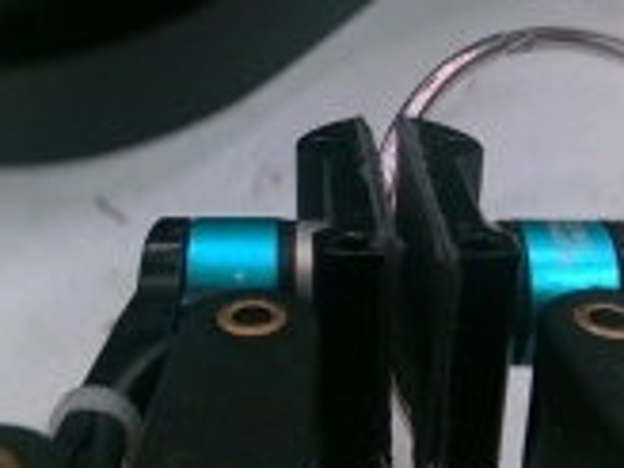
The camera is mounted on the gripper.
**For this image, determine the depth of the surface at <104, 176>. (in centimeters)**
16.4 cm, roughly.

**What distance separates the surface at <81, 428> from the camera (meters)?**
Around 0.067 m.

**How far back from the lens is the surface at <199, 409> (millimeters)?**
I'd estimate 63 mm.

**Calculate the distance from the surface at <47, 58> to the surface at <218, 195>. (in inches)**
Straight line: 1.6 in.

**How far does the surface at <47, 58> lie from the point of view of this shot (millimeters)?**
Its depth is about 149 mm.

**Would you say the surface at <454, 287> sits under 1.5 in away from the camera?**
No

